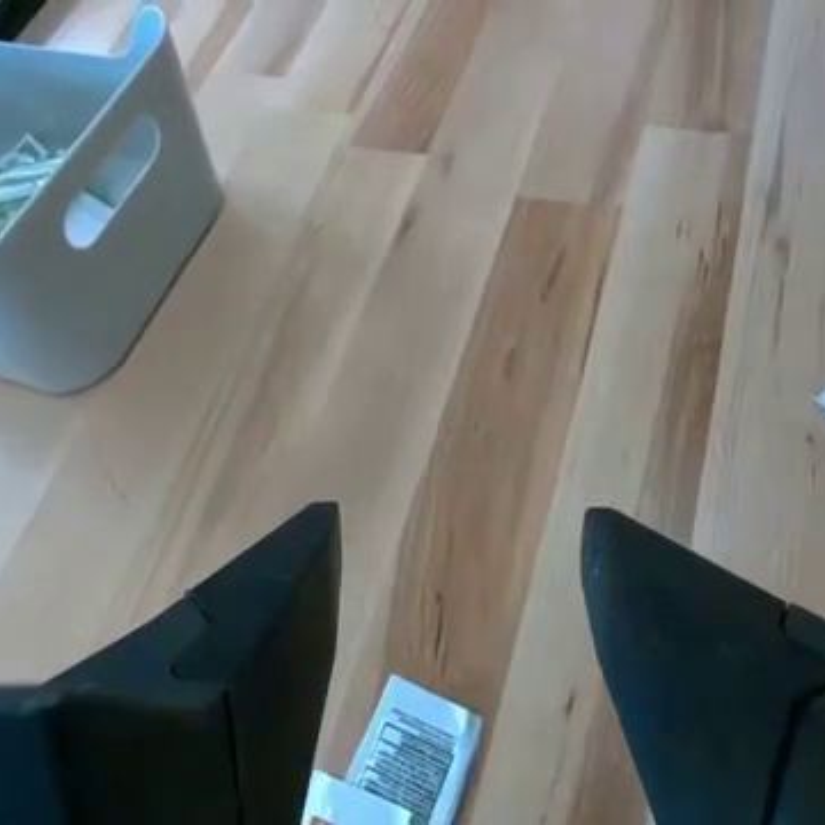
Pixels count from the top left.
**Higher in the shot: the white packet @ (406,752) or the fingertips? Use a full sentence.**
In the shot, the fingertips appear higher than the white packet @ (406,752).

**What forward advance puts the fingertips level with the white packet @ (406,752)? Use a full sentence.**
For the fingertips to be even with the white packet @ (406,752), the arm must advance 6.9 cm.

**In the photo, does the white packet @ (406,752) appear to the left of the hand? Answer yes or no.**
Yes.

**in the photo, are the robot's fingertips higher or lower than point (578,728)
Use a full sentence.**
The robot's fingertips are higher in the photo.

